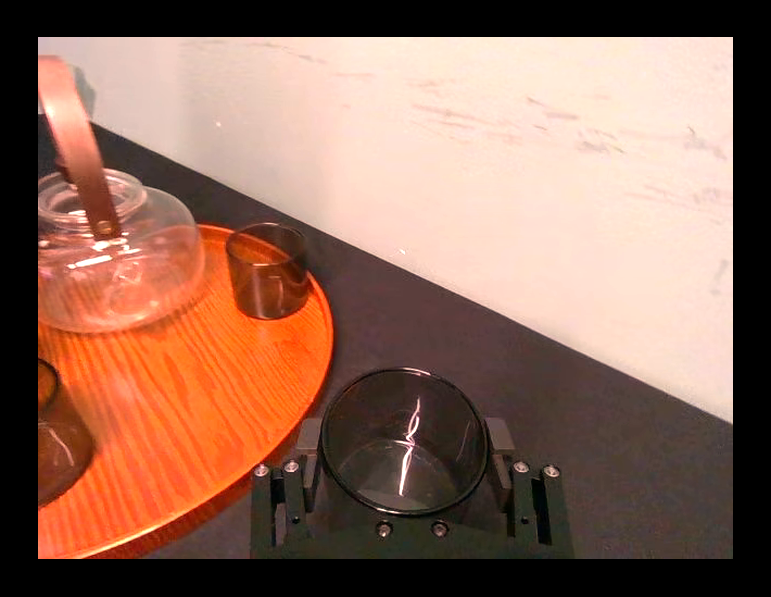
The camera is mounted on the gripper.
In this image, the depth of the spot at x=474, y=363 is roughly 35.6 centimeters.
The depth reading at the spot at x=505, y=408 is 32.1 centimeters.
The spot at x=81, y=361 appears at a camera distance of 31.3 centimeters.
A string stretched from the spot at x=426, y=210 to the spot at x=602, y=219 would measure 15.9 centimeters.
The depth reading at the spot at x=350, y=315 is 39.0 centimeters.
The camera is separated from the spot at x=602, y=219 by 33.1 centimeters.
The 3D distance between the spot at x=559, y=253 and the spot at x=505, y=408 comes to 14.0 centimeters.
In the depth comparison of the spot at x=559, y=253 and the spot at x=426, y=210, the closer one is the spot at x=559, y=253.
